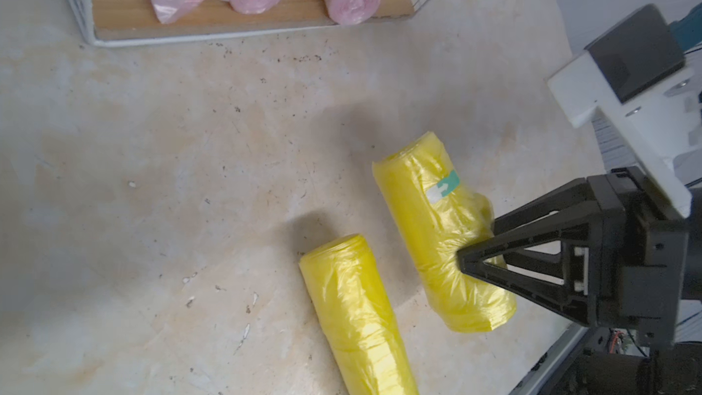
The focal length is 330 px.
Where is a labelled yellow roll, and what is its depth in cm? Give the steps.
Location: (434, 229)
Edges: (411, 143), (493, 330)
Size in pixels = √((493 - 411)² + (330 - 143)²) = 204 px
Actual size ≈ 13.4 cm
Depth = focal length · actual size / size in pixels = 330 · 13.4 / 204 = 21.7 cm
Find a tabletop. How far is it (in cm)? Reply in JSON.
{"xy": [34, 189], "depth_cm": 17.9}
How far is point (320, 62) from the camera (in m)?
0.282
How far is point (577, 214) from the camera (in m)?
0.176
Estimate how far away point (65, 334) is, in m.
0.179
